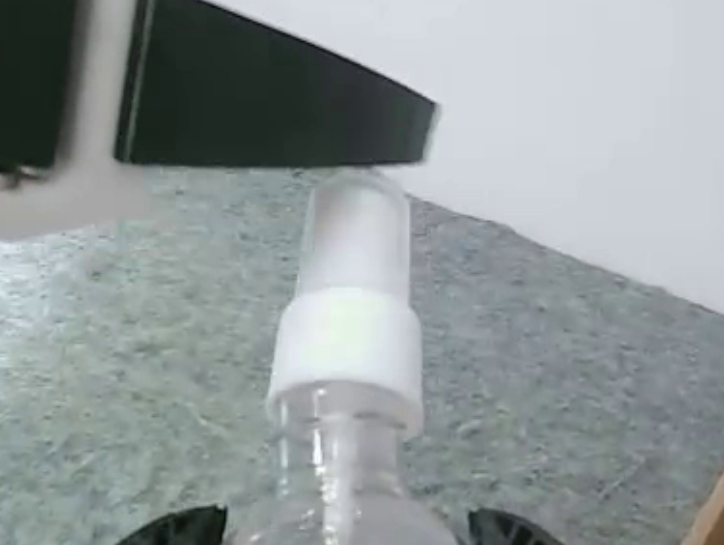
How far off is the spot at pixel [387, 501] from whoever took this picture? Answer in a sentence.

The camera is 11.0 cm from the spot at pixel [387, 501].

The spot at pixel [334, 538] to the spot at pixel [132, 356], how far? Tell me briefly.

30.2 cm

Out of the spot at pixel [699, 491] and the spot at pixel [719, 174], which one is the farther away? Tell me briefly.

The spot at pixel [719, 174], I'd say.

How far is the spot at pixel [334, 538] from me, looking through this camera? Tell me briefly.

About 10.5 cm from the camera.

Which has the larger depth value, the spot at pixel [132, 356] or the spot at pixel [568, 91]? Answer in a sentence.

The spot at pixel [568, 91] is farther.

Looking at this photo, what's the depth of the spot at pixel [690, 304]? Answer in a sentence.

I'd estimate 46.2 cm.

